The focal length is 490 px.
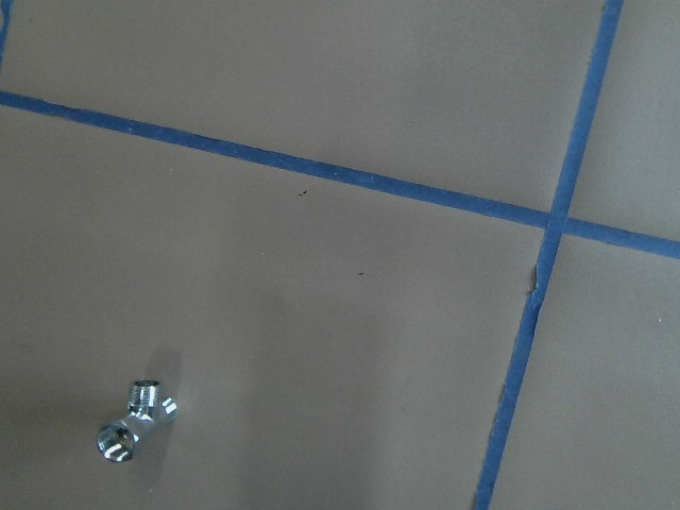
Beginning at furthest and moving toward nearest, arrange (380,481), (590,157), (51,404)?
1. (51,404)
2. (380,481)
3. (590,157)

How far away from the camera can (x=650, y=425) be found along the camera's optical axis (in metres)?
0.30

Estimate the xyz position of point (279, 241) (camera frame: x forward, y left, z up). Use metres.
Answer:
(0.329, 0.041, 0.008)

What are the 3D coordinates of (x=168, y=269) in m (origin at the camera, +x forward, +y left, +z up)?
(0.340, 0.120, -0.011)

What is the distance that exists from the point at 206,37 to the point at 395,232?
0.18 m

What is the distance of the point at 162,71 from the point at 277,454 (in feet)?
0.89

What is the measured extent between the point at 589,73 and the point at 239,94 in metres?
0.22

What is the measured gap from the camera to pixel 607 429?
305mm

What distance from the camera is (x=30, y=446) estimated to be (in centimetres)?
35.7

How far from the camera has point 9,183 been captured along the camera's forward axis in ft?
1.16

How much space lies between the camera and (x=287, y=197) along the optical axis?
1.073ft

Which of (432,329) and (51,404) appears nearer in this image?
(432,329)

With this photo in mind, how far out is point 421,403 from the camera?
1.049 ft

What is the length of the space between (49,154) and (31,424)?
19.6 cm

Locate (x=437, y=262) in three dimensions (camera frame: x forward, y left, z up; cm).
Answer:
(31.6, -6.2, -0.6)

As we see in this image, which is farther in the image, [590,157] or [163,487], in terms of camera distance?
[163,487]

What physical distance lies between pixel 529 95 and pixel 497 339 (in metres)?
0.15

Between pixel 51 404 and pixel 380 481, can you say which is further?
pixel 51 404

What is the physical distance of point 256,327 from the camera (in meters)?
0.33

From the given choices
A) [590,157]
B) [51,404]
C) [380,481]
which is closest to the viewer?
[590,157]

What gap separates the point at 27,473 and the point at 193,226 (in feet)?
0.73

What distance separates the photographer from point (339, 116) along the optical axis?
321 millimetres

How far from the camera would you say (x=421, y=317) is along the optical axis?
318 mm
